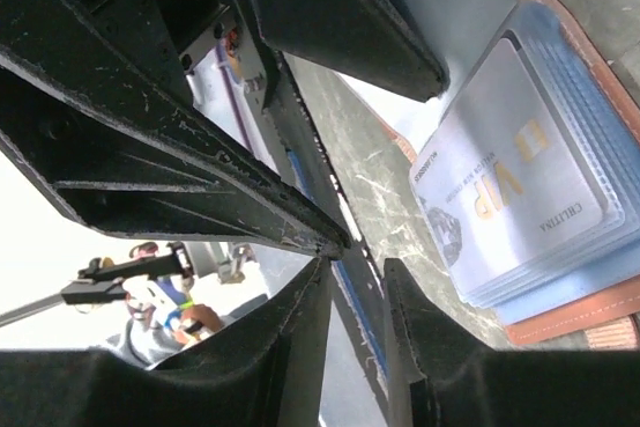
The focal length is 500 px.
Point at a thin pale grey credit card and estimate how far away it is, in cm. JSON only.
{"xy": [511, 201], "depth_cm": 15.2}
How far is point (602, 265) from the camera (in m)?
0.141
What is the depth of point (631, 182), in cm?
12.1
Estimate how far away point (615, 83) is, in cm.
12.3
